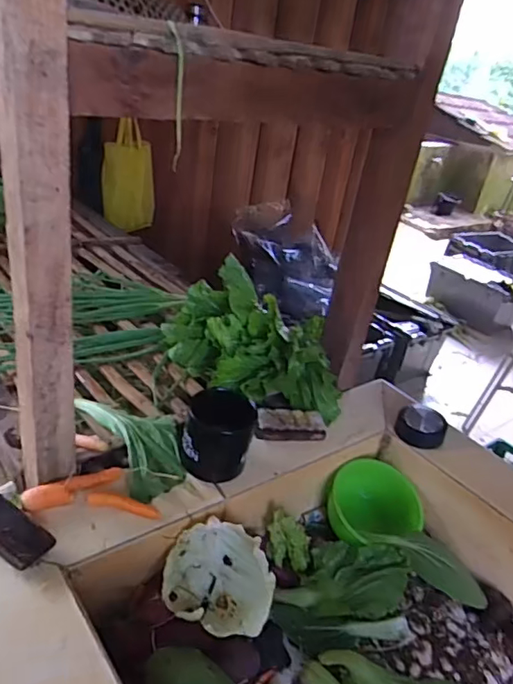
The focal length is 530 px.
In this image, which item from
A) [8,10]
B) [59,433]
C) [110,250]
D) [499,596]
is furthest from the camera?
[110,250]

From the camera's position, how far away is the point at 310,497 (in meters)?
0.804

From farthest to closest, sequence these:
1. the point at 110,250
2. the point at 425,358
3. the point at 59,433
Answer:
the point at 425,358
the point at 110,250
the point at 59,433

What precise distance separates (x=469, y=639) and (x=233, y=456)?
40.1 cm

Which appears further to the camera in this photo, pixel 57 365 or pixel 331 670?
pixel 331 670

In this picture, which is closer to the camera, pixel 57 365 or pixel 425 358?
pixel 57 365

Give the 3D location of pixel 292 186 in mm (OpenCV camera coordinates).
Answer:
(182, -788, 2719)

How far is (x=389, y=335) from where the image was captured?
99.94 inches

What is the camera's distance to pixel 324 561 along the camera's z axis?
29.03 inches

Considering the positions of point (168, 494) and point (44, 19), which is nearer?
point (44, 19)

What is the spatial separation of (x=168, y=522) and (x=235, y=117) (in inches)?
17.44

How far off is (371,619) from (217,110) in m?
0.629

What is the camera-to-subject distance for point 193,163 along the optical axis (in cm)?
237.5

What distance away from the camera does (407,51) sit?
0.659 m

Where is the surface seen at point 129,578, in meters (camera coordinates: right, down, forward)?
(-0.140, 0.263, 0.594)

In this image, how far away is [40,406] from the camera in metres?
0.541

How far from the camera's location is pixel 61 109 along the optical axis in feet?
1.387

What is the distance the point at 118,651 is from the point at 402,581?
350mm

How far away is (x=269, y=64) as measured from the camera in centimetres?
52.0

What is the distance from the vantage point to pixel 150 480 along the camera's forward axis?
633mm

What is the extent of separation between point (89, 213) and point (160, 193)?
3.783 ft

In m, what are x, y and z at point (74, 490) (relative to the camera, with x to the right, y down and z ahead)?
(-0.204, 0.166, 0.600)

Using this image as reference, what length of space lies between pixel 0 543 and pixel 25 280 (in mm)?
253
